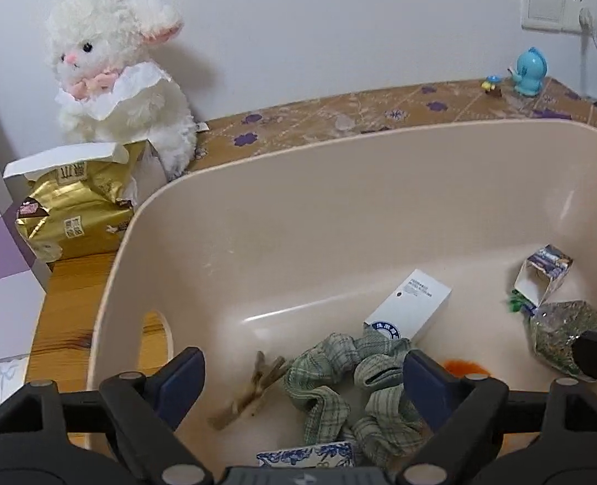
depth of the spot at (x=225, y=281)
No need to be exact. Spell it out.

Ten inches

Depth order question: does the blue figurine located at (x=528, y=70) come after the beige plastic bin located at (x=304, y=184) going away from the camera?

Yes

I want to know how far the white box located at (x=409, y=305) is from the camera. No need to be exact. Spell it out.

Ten inches

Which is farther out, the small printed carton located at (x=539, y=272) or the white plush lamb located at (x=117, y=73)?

The white plush lamb

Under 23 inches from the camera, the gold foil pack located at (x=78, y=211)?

Yes

